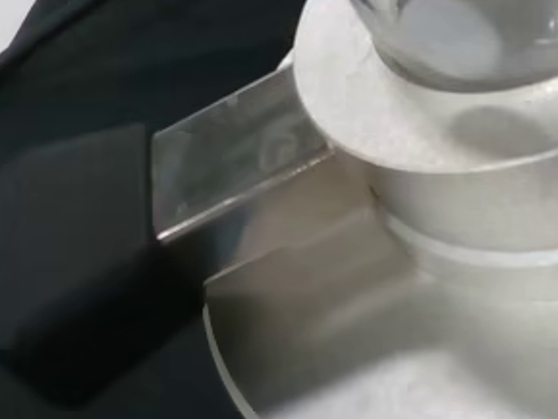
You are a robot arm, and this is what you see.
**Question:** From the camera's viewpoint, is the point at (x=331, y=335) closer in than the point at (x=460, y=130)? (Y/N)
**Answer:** N.

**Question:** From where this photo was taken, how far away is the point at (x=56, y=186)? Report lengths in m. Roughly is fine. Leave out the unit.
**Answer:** 0.18

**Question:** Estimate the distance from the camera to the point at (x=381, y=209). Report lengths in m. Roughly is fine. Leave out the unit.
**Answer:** 0.17

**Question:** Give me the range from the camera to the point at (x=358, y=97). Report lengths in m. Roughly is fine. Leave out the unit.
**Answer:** 0.16

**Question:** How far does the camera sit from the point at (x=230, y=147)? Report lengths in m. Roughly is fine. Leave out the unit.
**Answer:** 0.17

